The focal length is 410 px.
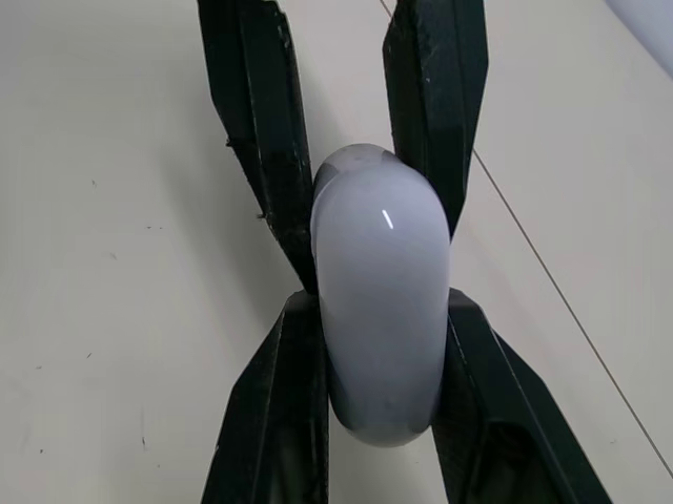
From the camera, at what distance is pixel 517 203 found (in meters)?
0.245

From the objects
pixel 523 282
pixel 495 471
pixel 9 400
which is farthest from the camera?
pixel 523 282

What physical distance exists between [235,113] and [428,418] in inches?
2.45

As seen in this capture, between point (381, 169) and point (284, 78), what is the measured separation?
0.025 m

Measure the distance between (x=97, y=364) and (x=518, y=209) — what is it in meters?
0.224

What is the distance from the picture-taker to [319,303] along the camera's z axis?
69 mm

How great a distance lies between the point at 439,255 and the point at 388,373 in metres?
0.020

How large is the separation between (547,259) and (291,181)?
0.203m

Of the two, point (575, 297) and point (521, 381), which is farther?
point (575, 297)

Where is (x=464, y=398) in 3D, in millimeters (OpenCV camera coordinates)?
(19, 22, 62)

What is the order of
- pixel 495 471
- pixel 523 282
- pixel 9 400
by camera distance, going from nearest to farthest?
pixel 495 471, pixel 9 400, pixel 523 282

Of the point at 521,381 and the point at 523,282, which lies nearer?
the point at 521,381

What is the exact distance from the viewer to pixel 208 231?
0.529 feet

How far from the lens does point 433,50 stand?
7.0cm

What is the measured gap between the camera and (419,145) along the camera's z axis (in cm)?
7.2

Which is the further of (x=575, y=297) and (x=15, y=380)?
(x=575, y=297)

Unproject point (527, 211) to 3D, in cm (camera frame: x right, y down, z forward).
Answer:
(11.3, -2.5, 24.5)

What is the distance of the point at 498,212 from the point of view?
23.4 centimetres

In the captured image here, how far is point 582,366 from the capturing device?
20.3 centimetres

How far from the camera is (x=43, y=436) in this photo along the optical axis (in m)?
0.115

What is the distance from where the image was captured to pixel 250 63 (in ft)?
0.231

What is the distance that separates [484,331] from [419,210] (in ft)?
0.080

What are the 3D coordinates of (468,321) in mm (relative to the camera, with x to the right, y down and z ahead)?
(22, 12, 71)
